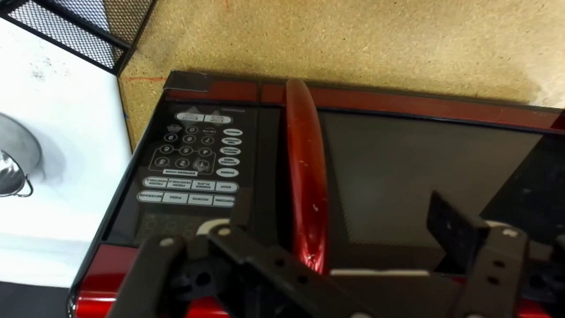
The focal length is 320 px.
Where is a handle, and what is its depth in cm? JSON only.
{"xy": [307, 172], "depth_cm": 20.9}
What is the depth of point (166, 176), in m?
0.251
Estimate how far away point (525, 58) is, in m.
0.384
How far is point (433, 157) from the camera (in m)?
0.303
